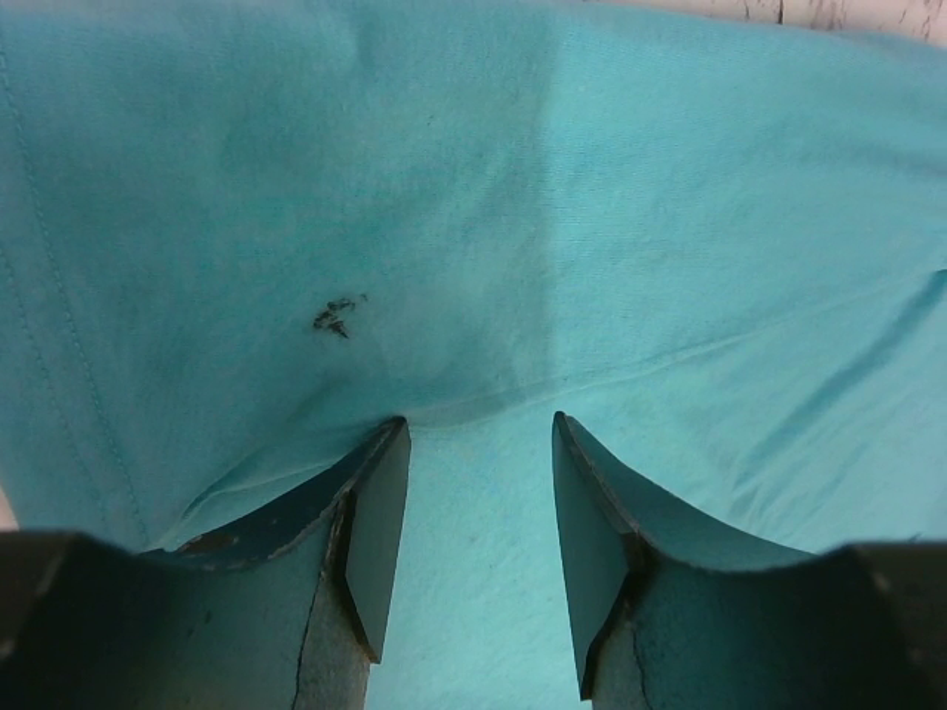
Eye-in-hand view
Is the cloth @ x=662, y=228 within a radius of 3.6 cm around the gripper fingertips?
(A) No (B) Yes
A
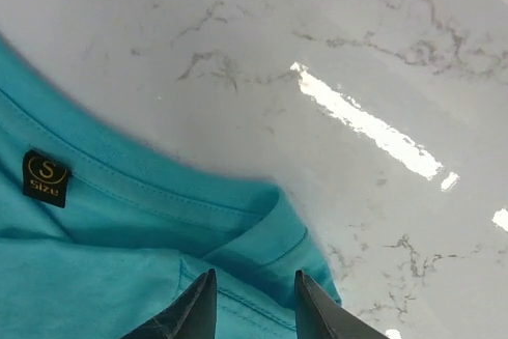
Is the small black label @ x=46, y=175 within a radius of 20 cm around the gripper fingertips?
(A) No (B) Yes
B
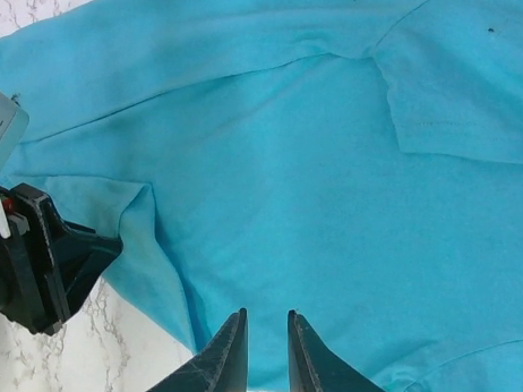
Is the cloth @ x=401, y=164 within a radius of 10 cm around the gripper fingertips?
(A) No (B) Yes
A
